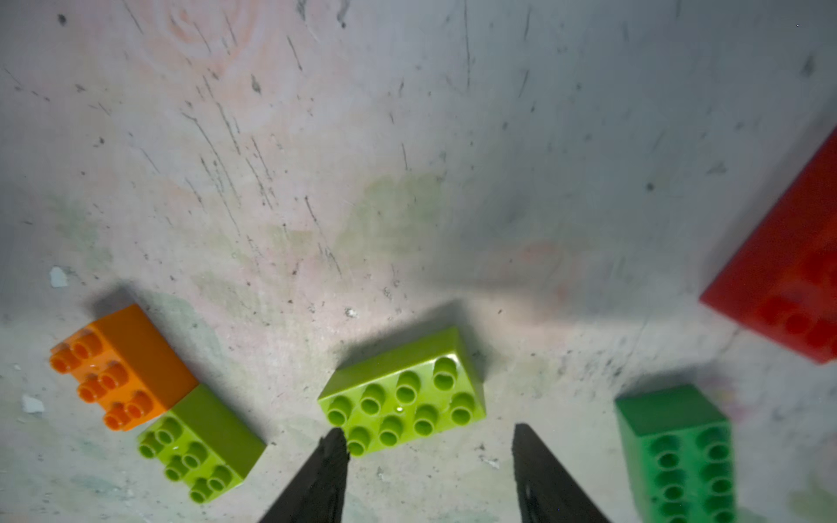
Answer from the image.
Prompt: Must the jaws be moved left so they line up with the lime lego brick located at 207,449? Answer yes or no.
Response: yes

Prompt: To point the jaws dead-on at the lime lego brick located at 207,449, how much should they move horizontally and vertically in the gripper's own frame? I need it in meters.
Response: 0.105 meters to the left, then 0.049 meters down

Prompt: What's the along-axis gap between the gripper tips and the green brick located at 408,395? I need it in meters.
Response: approximately 0.022 meters

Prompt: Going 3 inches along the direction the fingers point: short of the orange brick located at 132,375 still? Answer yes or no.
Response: no

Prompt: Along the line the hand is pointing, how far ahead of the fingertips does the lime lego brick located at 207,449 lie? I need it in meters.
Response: approximately 0.028 meters

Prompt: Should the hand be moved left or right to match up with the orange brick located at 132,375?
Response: left

